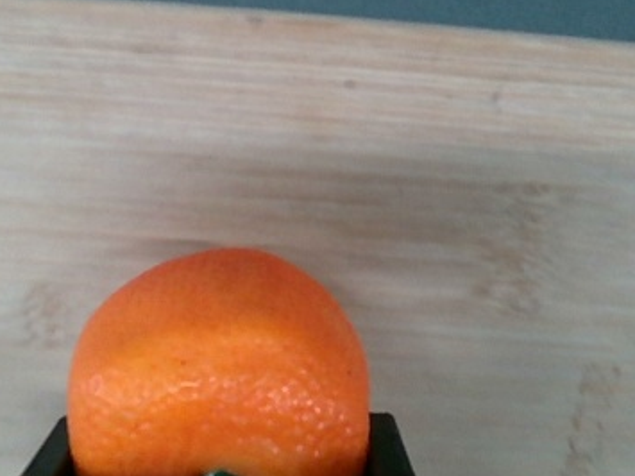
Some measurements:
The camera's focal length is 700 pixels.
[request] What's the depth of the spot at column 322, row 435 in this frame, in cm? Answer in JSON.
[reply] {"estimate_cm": 12.9}
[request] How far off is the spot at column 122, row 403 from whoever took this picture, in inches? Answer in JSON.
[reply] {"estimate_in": 4.9}
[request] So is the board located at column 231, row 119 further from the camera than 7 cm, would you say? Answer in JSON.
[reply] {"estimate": true}
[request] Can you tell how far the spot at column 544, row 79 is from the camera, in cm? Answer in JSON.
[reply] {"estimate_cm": 16.9}
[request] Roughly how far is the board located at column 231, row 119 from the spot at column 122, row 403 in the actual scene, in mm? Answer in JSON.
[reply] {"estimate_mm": 75}
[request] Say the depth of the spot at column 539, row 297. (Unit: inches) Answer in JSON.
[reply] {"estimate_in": 7.4}
